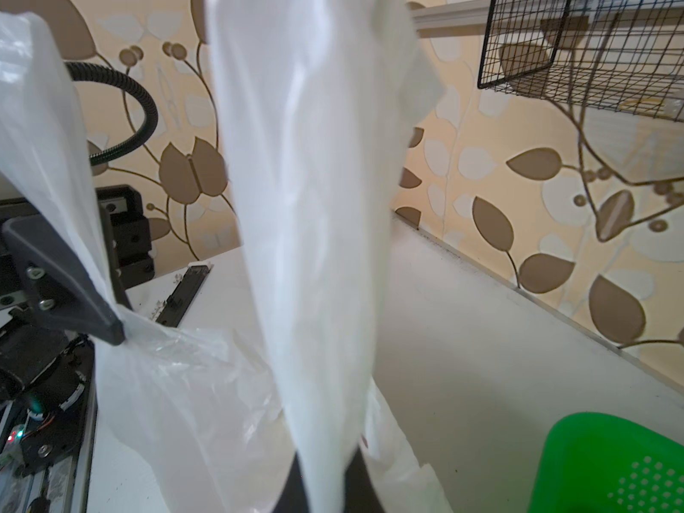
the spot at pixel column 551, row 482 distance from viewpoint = 10in.
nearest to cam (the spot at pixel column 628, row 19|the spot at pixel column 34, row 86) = The spot at pixel column 34, row 86.
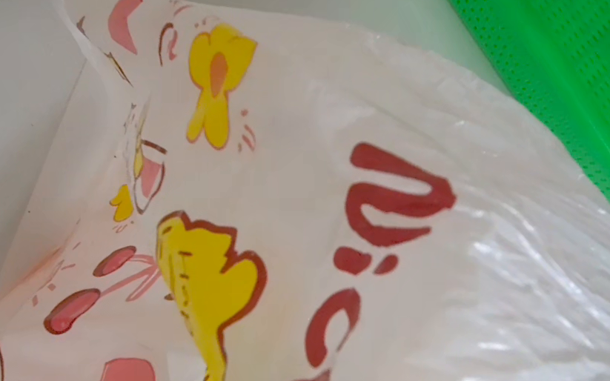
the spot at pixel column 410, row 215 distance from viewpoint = 4in.
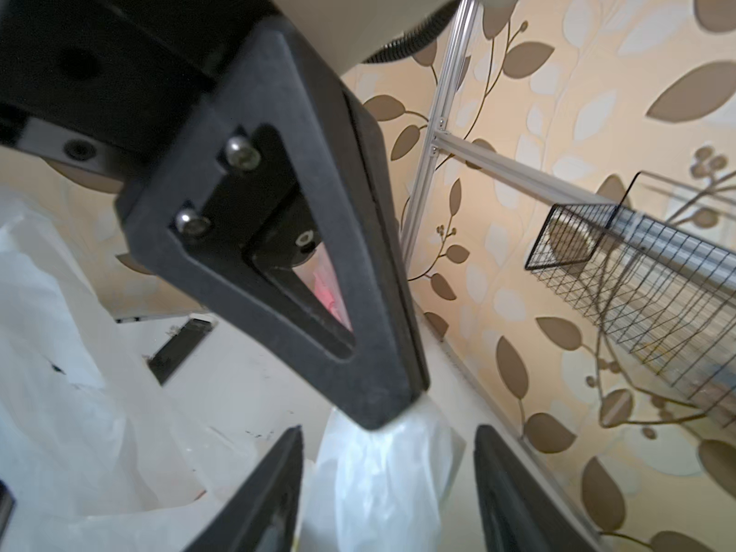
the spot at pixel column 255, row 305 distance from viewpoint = 3in.
